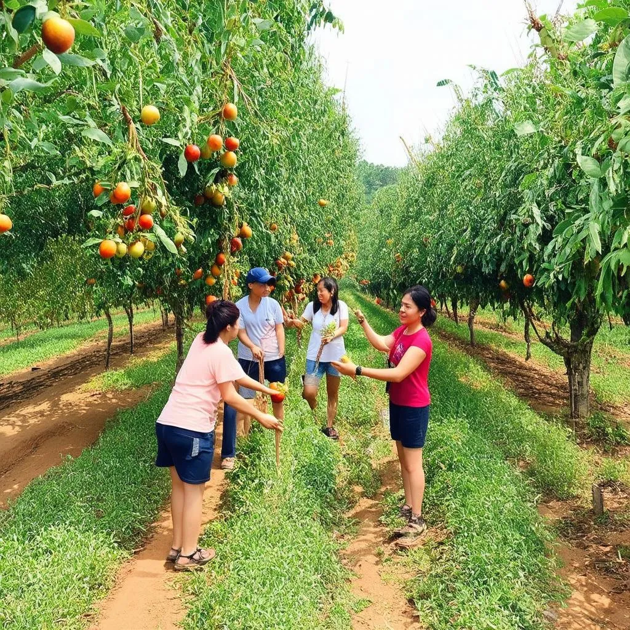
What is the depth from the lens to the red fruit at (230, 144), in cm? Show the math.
Edge pixels: (223, 144), (239, 144)
Real size across the view ≈ 10.7 cm
Size in the image = 239 − 223 = 16 px
Focal length ≈ 520 px
Depth = focal length × real size / size in the image = 520 × 10.7 / 16 = 347.8 cm
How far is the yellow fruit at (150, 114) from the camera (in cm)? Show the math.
Edge pixels: (150, 105), (150, 125)
Real size across the view ≈ 10.5 cm
Size in the image = 125 − 105 = 20 px
Depth = focal length × real size / size in the image = 520 × 10.5 / 20 = 273.0 cm
